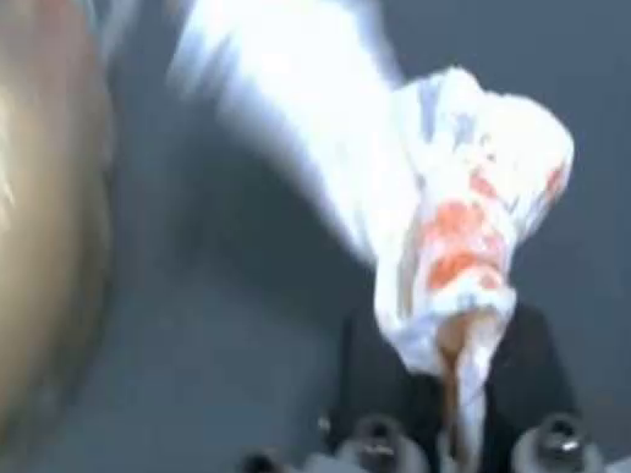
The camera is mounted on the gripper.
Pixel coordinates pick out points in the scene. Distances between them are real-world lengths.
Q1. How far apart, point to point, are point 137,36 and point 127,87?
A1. Somewhere around 2 cm.

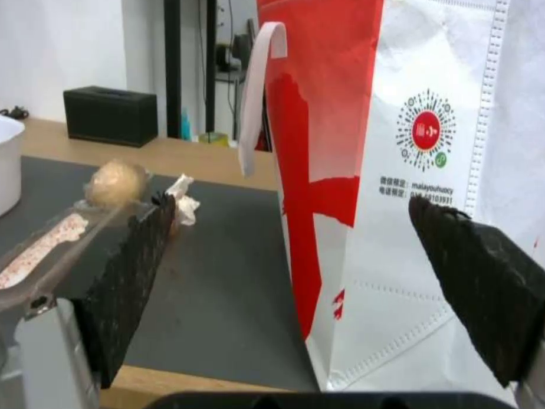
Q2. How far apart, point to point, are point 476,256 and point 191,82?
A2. Somewhere around 143 cm.

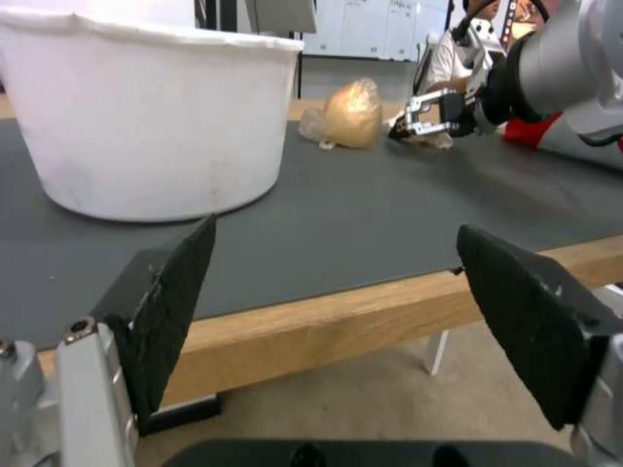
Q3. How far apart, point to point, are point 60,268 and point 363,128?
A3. Somewhere around 33 cm.

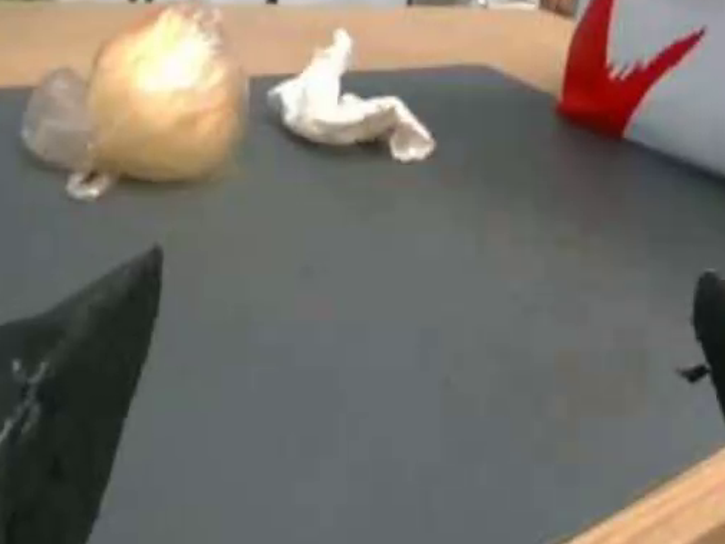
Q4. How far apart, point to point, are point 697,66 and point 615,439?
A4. Somewhere around 27 cm.

